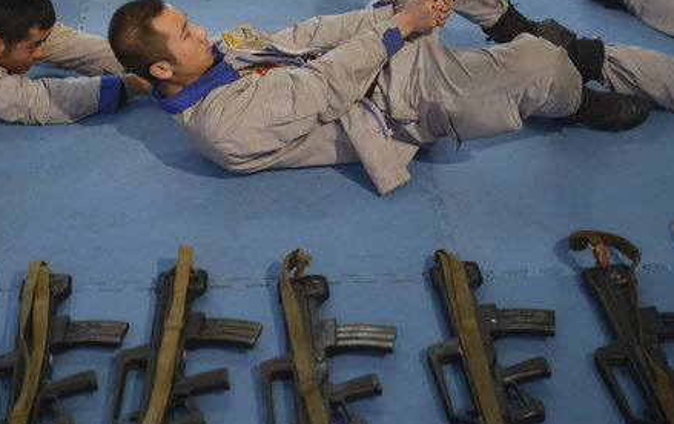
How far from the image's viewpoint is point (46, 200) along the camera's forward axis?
3.97 metres

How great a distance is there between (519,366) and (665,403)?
21.4 inches

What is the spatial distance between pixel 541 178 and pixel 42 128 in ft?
9.43

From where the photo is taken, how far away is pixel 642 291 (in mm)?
3591

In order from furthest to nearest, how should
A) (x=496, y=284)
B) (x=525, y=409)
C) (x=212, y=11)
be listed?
(x=212, y=11), (x=496, y=284), (x=525, y=409)

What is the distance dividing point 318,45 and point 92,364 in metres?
2.30

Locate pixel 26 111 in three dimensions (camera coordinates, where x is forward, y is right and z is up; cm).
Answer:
(434, -179, 58)

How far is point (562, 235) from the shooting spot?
12.6 ft

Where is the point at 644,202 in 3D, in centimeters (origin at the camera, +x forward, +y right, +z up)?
(405, 158, 5)

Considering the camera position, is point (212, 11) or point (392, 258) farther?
point (212, 11)

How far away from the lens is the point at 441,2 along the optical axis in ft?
13.6

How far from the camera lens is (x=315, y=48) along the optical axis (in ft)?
14.8

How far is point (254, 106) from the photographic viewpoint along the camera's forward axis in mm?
3774

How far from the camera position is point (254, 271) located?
3.63m

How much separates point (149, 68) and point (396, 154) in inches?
52.3

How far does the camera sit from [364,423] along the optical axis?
2.92 meters

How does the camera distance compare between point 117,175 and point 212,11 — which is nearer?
point 117,175

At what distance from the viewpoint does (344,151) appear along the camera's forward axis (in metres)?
4.14

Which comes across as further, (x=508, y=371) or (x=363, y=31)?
(x=363, y=31)

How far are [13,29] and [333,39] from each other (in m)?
1.81

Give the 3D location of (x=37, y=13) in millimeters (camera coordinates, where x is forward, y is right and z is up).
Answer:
(4144, -1654, 1097)

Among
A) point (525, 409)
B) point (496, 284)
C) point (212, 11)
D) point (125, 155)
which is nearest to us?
point (525, 409)

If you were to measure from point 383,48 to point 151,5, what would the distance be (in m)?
1.20
